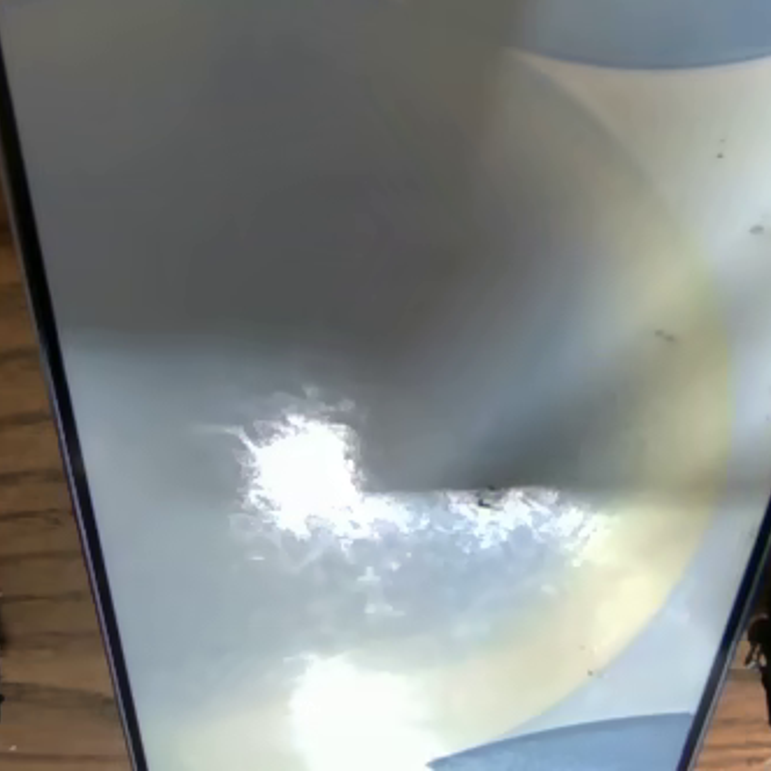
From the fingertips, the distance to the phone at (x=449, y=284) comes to 49 mm.
